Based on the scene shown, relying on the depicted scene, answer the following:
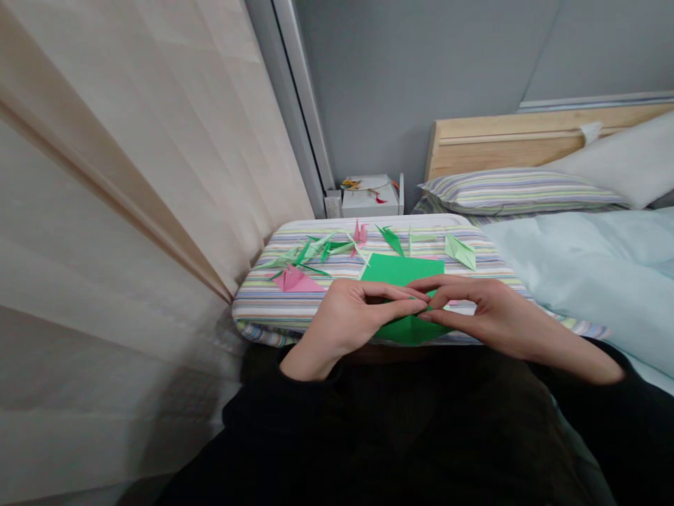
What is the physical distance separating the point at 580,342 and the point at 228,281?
46.4 centimetres

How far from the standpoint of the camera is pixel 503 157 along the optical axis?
106.3 cm

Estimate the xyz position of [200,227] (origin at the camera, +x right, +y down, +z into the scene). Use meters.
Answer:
(-0.196, -0.049, 0.349)

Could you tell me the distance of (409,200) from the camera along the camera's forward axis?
5.155 feet

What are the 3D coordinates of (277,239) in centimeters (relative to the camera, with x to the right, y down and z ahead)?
(-14.1, -4.3, 56.2)

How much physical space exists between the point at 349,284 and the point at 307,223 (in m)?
0.45

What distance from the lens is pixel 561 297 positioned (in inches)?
16.74

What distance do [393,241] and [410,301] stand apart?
285 millimetres

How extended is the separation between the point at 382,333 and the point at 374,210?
0.75 metres

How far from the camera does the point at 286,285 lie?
1.290 ft

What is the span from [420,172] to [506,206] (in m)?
0.64

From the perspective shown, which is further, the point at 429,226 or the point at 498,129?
the point at 498,129

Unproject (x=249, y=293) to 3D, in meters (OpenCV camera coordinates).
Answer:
(-0.153, 0.096, 0.415)

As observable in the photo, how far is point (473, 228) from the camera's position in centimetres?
49.5

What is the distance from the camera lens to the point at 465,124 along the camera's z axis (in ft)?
3.25

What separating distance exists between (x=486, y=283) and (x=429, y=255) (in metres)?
0.27

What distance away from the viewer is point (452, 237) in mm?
454

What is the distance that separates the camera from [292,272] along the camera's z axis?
0.40 m

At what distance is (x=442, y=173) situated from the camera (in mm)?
1157
